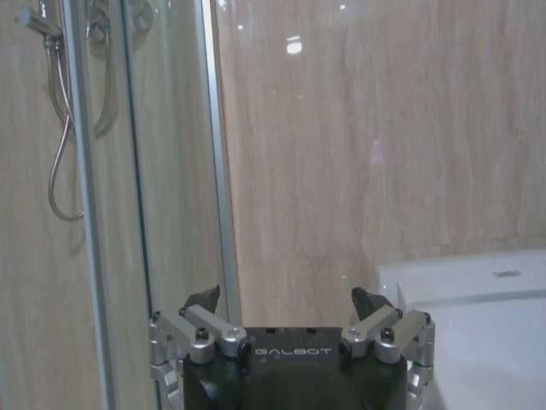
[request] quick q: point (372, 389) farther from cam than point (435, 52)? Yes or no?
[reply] no
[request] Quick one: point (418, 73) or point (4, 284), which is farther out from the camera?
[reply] point (4, 284)
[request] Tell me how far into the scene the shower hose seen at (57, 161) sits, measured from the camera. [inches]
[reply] approximately 33.6 in
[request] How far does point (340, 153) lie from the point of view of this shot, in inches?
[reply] approximately 30.1 in
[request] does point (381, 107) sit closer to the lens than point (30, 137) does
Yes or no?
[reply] yes
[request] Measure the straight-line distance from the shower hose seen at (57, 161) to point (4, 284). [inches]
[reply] approximately 14.7 in
